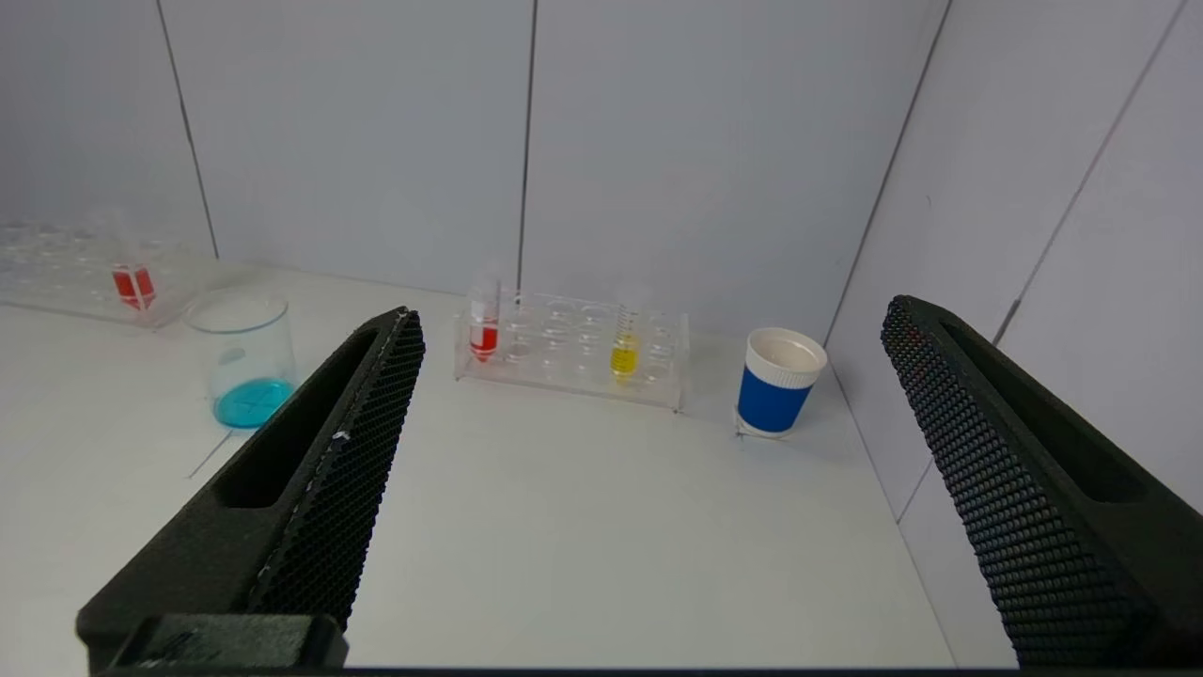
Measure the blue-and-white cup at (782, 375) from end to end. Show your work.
Physical size ≈ 10.8 cm
Endpoints: (772, 437), (790, 331)
Apparent size = sqrt((790 - 772)^2 + (437 - 331)^2) = 108 px
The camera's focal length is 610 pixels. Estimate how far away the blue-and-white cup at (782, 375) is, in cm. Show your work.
Distance from the camera = focal length * physical size / apparent size = 610 * 10.8 / 108 = 61.0 cm
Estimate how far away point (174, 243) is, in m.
0.79
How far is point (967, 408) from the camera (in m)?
0.10
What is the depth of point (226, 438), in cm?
52.9
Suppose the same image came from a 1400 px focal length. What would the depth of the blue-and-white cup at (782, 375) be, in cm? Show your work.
Distance from the camera = focal length * physical size / apparent size = 1400 * 10.8 / 108 = 140.0 cm
